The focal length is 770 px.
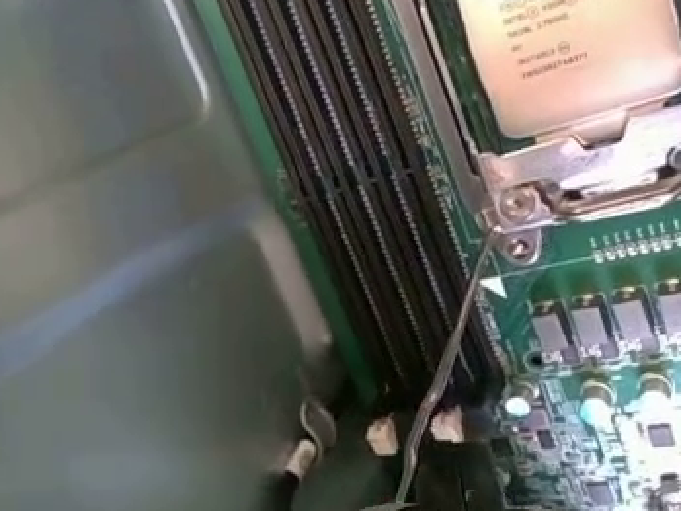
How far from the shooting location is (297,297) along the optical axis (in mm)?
226

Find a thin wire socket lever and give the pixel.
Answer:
(447, 361)

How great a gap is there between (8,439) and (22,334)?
20 mm

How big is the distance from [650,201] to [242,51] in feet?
0.357

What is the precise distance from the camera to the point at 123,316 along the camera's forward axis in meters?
0.171

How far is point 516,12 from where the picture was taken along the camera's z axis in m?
0.164

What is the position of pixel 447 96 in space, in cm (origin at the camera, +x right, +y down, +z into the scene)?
(2.6, -3.8, 18.4)

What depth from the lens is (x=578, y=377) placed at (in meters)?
0.200

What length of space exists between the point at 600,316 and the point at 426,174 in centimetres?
5.6

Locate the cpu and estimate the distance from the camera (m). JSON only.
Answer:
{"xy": [572, 26], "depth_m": 0.160}

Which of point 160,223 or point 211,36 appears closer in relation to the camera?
point 160,223

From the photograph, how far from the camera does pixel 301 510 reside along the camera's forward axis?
0.676 ft

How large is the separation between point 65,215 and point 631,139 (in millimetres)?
122

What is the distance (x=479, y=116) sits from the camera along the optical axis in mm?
182

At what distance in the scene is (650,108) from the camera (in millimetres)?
160

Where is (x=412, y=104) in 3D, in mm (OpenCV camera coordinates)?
(18, -38, 191)

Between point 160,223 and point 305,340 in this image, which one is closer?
point 160,223

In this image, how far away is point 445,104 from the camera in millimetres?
187

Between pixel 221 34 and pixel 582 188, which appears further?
pixel 221 34
